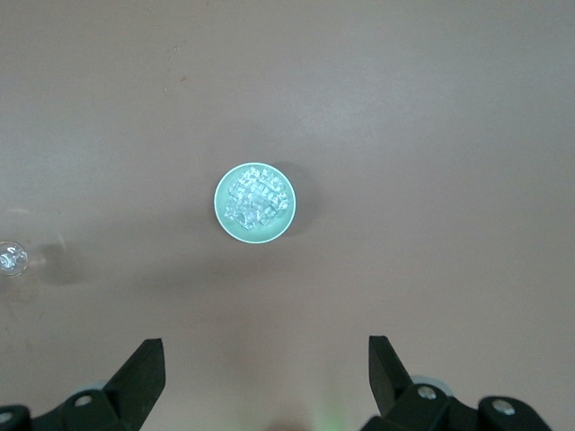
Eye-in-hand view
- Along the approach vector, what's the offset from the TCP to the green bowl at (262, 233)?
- Approx. 435 mm.
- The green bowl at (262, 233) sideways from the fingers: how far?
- Should be 31 mm to the left.
